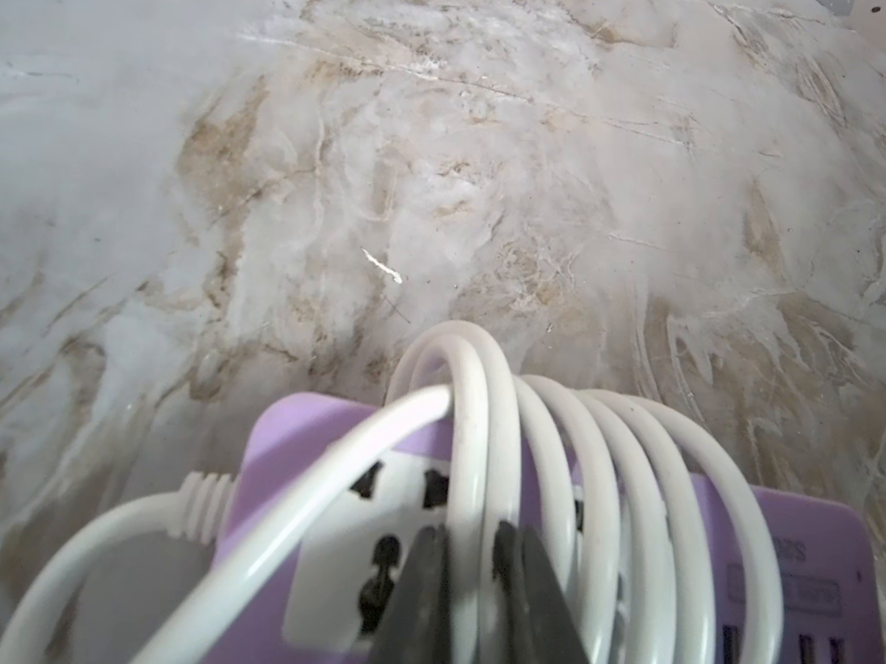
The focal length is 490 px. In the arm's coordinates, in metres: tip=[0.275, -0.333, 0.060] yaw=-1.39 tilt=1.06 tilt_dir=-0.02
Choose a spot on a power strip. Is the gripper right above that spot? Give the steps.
Power strip: pixel (295, 646)
Where the gripper would land: (480, 553)
Gap right in the image ≈ -0.032 m
Gap up in the image ≈ -0.013 m
Image right, in the arm's axes = (cos(yaw), sin(yaw)) = (cos(-1.39), sin(-1.39)) = (0.180, -0.984)
Image up, in the arm's axes = (-sin(yaw), cos(yaw)) = (0.984, 0.180)
Move = gap right · image right + gap up · image up = -0.032 · (0.180, -0.984) + (-0.013) · (0.984, 0.180) = (-0.019, 0.029) m
New position = tip + move = (0.275, -0.333) + (-0.019, 0.029) = (0.256, -0.304) m
Distance to move = √((-0.019)² + 0.029²) = 0.035 m
Lined up (within 0.02 m)? 0.035 ≥ 0.02, so no
